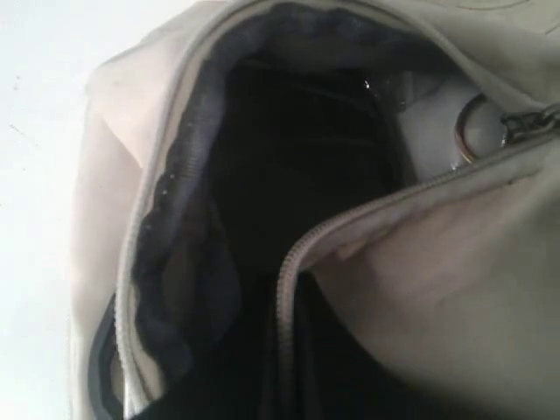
Query: By how much does the camera's distance to pixel [76, 84] exceed its distance to pixel [257, 302]? Reply in plain English.
Result: Pixel [76, 84] is farther from the camera than pixel [257, 302] by 9.7 inches.
Query: What is the distance between the camera and pixel [50, 204]? Reply in plain English.
Result: Looking through the camera, pixel [50, 204] is about 12.5 inches away.
Query: Check whether the distance from the camera to pixel [22, 348] is below 8 inches.
Result: No
